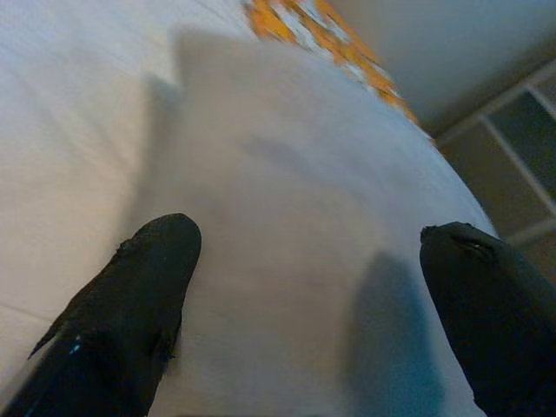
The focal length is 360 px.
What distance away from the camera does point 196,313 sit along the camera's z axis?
93mm

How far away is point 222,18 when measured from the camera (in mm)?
477

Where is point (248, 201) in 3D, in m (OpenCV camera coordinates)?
(-0.011, -0.003, 0.118)

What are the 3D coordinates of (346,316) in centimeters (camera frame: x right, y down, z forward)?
(1.8, 3.0, 10.1)

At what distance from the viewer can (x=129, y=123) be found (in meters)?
0.25

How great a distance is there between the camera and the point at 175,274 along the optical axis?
0.08 m

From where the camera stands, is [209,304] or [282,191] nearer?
[209,304]

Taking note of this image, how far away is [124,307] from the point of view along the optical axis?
0.06 meters

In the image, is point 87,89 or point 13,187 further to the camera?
point 87,89

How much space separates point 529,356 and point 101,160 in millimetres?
228

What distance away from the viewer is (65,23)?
0.857 feet

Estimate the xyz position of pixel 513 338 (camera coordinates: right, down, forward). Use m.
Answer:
(0.043, 0.024, 0.067)

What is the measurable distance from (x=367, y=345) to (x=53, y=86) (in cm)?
24.0

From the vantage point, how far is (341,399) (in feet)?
0.29

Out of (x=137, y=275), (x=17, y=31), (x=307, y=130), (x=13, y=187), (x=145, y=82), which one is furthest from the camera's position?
(x=145, y=82)

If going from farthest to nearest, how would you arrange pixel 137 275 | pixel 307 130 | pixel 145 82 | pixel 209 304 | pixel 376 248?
1. pixel 145 82
2. pixel 307 130
3. pixel 376 248
4. pixel 209 304
5. pixel 137 275

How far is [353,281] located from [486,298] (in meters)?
0.04

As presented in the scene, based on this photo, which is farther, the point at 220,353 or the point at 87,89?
the point at 87,89

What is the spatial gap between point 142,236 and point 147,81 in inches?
9.71

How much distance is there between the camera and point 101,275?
7.3 cm

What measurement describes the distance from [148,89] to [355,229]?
0.777 feet

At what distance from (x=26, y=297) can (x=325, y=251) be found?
0.14 m

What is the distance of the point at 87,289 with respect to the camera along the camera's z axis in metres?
0.07
